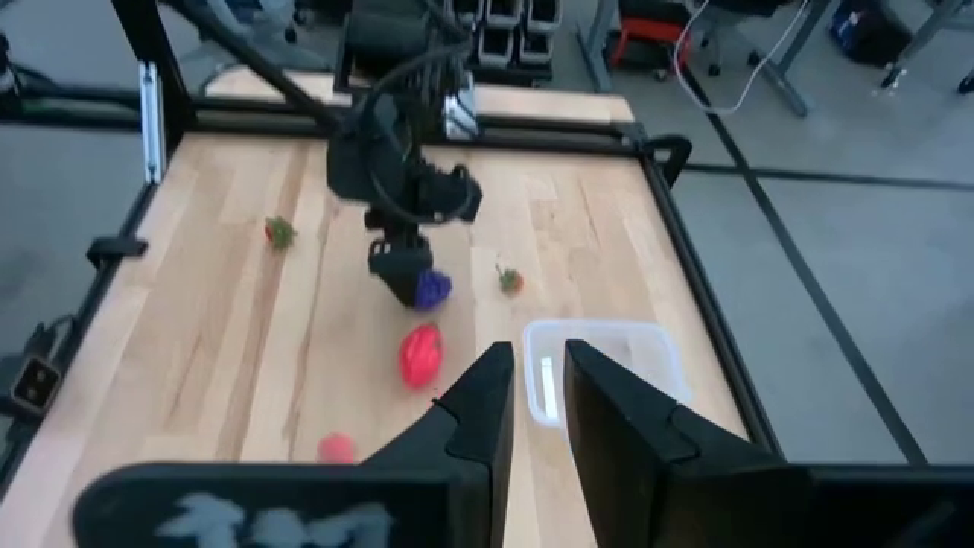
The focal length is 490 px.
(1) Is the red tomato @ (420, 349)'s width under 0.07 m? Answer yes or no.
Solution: yes
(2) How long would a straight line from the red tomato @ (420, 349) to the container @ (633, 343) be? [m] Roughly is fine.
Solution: 0.27
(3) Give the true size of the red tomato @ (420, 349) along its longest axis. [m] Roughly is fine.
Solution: 0.06
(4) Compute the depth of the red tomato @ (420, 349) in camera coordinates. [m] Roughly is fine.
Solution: 0.52
